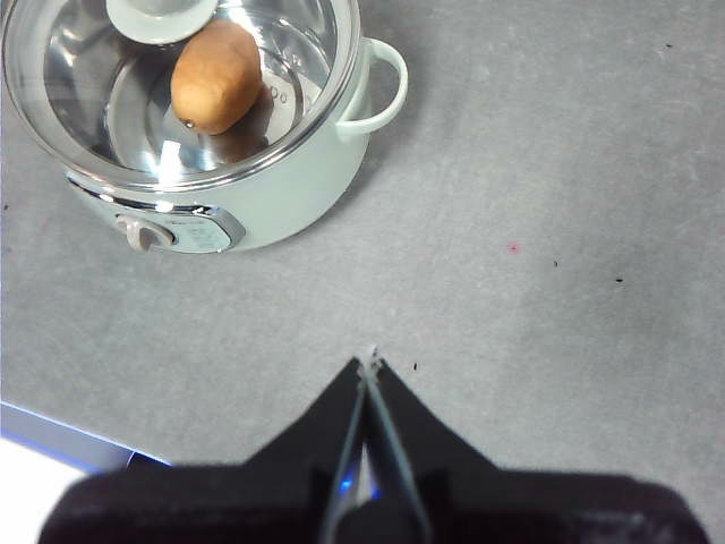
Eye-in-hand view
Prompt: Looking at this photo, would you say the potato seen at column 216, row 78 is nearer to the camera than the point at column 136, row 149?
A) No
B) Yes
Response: B) Yes

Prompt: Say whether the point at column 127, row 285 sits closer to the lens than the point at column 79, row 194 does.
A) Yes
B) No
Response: B) No

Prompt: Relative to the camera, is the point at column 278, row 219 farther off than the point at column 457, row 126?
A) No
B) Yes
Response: A) No

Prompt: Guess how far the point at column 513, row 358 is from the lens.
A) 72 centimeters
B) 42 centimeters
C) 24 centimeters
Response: B) 42 centimeters

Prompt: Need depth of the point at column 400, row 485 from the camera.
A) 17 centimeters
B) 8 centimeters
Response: B) 8 centimeters

